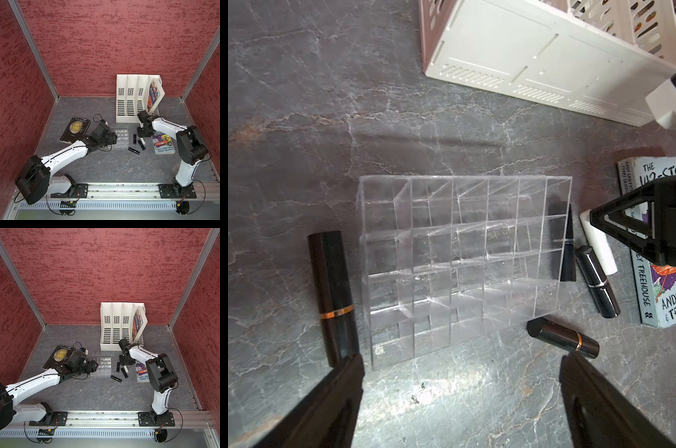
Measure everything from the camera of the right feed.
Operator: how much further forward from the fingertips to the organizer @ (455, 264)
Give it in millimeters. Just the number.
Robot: 113
